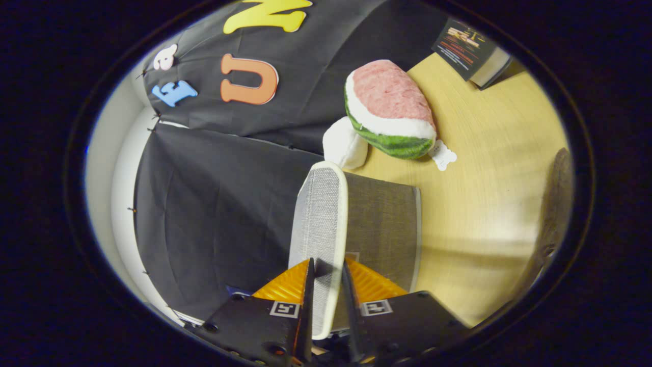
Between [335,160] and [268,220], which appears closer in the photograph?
[335,160]

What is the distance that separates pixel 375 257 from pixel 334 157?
315mm

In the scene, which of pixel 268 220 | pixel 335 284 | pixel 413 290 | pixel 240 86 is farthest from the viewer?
pixel 268 220

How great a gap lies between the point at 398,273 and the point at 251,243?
3.201 ft

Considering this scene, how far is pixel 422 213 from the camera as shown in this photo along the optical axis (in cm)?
24.3

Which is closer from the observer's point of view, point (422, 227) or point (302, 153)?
point (422, 227)

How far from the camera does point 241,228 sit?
0.896 metres

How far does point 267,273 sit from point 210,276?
1.506 feet

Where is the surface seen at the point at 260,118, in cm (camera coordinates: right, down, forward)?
(-39.1, -43.0, 77.6)

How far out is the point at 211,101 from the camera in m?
0.620

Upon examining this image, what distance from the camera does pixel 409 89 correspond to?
0.672ft

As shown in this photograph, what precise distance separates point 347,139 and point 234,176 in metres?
0.840

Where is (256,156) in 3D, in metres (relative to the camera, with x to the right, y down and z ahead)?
(-0.476, -0.217, 0.964)

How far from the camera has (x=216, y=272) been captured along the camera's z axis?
2.489 ft

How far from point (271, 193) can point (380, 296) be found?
3.253ft

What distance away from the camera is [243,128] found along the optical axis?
87.6 centimetres

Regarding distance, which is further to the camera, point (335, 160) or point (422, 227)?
point (335, 160)

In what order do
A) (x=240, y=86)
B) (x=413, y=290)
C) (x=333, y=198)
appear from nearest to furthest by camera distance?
1. (x=333, y=198)
2. (x=413, y=290)
3. (x=240, y=86)

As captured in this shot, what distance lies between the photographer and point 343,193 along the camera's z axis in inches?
5.56

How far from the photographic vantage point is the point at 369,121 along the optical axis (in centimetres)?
23.9

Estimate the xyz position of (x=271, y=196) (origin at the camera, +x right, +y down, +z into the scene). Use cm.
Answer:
(-37.1, 7.3, 97.8)

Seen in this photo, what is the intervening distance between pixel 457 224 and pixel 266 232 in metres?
1.006

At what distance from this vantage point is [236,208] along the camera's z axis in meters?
0.903
